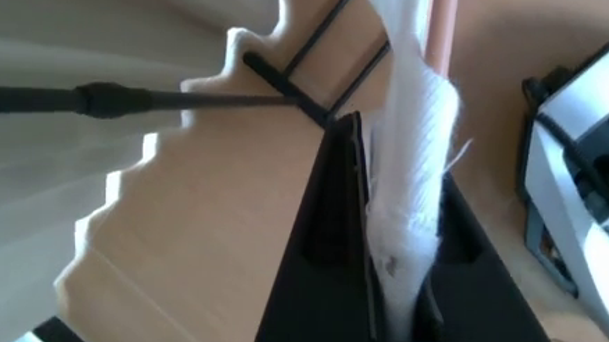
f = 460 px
Question: I'm trying to figure out if the spot at pixel (224,303) or the spot at pixel (257,34) is closer to the camera. Which?
Answer: the spot at pixel (257,34)

Question: I'm wondering how far the spot at pixel (257,34) is from the spot at pixel (598,96).
Answer: about 81.4 centimeters

Question: Let me know the depth of the spot at pixel (267,50).
Answer: about 123.0 centimeters

Question: I'd like to know the distance between the spot at pixel (594,24) and the spot at pixel (267,50).
Answer: about 82.7 centimeters

Question: Looking at this photo, is the spot at pixel (599,207) or the spot at pixel (594,24) farther from where the picture was taken?
Answer: the spot at pixel (594,24)

Question: Taking depth into account, what's the distance between the spot at pixel (224,303) and the spot at pixel (599,207)?
Answer: about 103.6 centimeters

Question: Looking at this photo, what's the depth of the spot at pixel (584,338)?
Answer: about 110.4 centimeters

